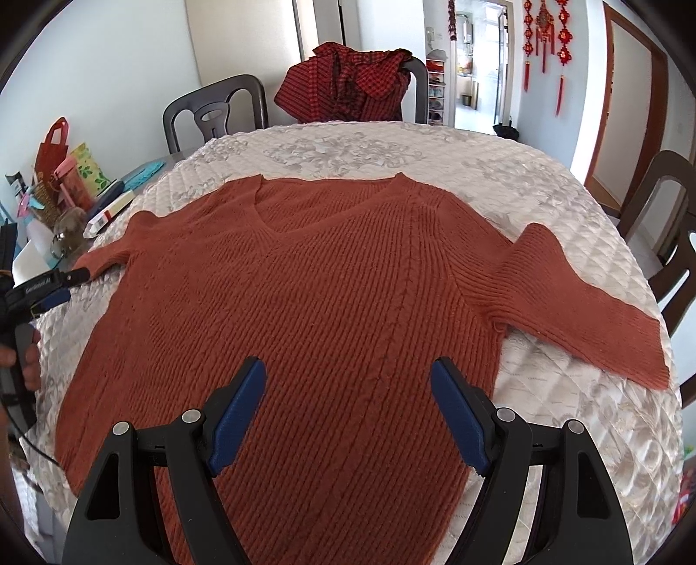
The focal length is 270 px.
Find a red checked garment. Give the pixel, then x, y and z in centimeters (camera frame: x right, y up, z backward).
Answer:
[349, 82], at (0.9, 58.1, -57.4)

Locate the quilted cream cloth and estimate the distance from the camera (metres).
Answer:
(543, 196), 0.249 metres

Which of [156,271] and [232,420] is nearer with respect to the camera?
[232,420]

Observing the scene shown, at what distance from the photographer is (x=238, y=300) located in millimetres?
173

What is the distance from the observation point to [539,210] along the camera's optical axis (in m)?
0.23

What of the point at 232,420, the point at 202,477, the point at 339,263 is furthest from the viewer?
the point at 339,263

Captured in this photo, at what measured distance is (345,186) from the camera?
264 mm

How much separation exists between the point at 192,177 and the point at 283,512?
48.0 centimetres

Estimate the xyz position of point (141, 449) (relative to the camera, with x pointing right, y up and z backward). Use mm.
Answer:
(-62, -47, -53)

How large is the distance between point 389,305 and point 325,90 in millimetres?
730

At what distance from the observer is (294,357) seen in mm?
142

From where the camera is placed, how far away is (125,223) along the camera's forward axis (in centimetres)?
31.6

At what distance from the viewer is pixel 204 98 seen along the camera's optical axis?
1.893 feet

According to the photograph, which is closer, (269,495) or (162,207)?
(269,495)

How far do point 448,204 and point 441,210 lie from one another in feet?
0.05

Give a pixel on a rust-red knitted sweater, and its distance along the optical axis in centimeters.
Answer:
[312, 304], 16.5 centimeters

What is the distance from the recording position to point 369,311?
0.16 meters

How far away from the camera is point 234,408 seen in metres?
0.08

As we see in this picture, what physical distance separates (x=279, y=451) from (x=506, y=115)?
3.52m

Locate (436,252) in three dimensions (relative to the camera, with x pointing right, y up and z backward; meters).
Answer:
(0.063, 0.028, -0.180)
